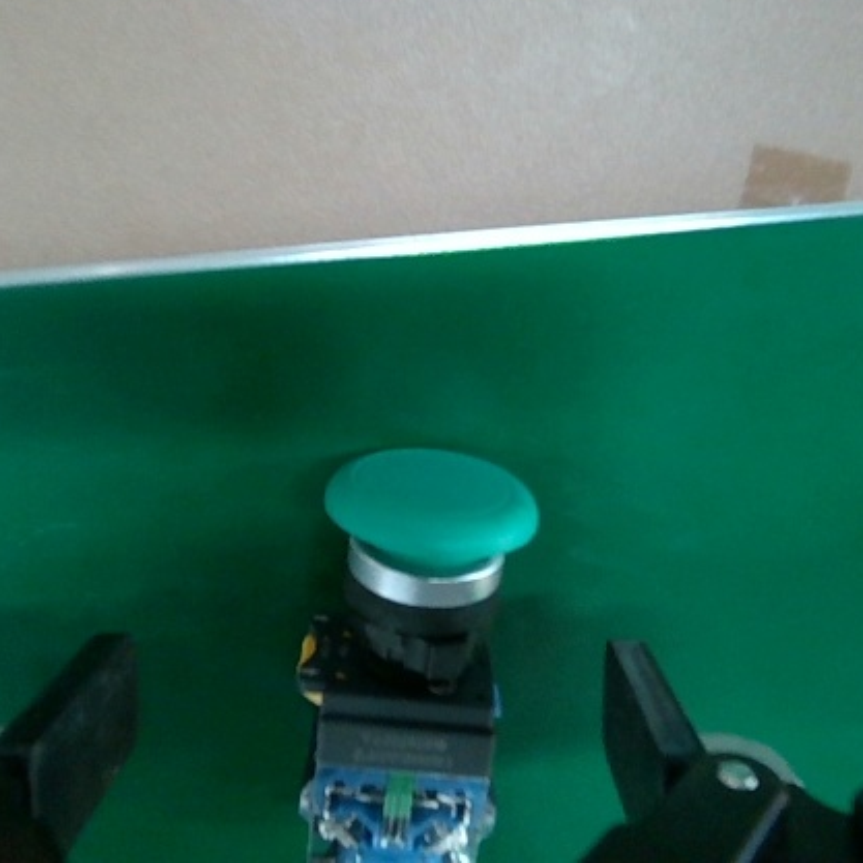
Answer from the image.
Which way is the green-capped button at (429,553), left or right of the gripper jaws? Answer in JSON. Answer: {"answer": "right"}
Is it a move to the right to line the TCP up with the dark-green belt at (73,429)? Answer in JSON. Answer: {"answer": false}
